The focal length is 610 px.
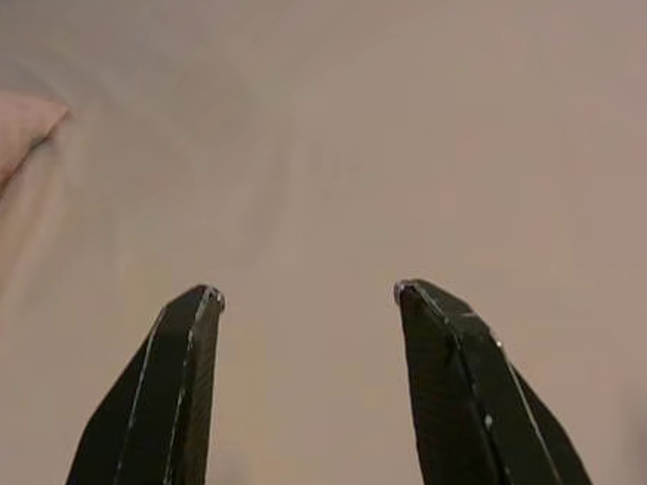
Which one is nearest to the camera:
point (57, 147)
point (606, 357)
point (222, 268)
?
point (606, 357)

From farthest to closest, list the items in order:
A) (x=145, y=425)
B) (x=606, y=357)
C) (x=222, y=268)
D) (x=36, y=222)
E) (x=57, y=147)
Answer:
1. (x=57, y=147)
2. (x=36, y=222)
3. (x=222, y=268)
4. (x=606, y=357)
5. (x=145, y=425)

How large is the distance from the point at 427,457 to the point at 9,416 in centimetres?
47.0

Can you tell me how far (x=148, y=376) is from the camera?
7.8 centimetres

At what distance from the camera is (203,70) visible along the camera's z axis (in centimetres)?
78.0

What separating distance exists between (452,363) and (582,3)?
0.91m

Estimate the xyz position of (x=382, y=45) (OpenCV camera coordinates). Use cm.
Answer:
(7.4, -25.1, 78.5)

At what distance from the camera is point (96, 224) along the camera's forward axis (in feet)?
1.97

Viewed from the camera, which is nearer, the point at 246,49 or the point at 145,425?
the point at 145,425

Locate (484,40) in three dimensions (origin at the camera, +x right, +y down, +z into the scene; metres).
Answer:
(0.203, -0.256, 0.793)

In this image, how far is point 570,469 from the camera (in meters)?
0.07

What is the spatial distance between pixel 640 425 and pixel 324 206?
0.30m

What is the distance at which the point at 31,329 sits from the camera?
0.52 metres

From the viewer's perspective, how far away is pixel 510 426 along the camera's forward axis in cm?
7.4

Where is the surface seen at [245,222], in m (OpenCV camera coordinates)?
(-0.075, -0.018, 0.571)

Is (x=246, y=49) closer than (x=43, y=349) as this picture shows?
No

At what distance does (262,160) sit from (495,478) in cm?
58.4

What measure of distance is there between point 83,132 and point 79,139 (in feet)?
0.05

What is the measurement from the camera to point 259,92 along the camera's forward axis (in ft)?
2.43

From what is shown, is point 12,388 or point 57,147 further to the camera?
point 57,147

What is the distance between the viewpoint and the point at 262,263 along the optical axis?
0.53m

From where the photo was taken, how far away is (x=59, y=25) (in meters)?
0.89
